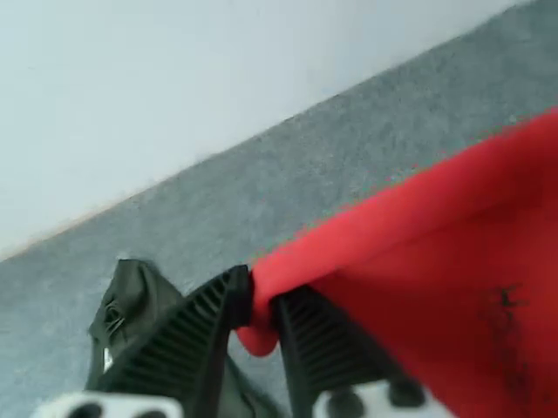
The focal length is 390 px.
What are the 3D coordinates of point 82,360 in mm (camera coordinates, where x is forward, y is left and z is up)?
(427, 211, -163)

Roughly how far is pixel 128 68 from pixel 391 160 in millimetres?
292

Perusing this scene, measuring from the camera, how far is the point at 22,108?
0.411 metres

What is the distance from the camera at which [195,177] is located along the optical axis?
513mm

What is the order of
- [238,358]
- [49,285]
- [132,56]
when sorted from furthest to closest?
[49,285] → [132,56] → [238,358]

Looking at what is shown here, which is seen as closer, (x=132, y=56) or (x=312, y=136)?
(x=132, y=56)

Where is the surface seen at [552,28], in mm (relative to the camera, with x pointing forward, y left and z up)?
(434, -305, 202)

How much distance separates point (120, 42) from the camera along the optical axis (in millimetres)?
387

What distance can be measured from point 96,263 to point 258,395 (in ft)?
0.916

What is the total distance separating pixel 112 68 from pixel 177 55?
0.067 m

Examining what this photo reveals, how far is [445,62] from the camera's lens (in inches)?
18.31

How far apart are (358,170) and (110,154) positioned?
30.0cm

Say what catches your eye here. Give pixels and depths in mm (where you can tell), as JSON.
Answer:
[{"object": "red shirt", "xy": [419, 252]}, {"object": "dark olive garment", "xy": [125, 304], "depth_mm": 430}]

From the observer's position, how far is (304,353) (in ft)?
0.301

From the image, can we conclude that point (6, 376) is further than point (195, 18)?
Yes

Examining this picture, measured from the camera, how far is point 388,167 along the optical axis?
41.6 centimetres

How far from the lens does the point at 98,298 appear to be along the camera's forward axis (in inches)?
18.32

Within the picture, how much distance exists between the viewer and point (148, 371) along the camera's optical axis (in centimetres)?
8.5
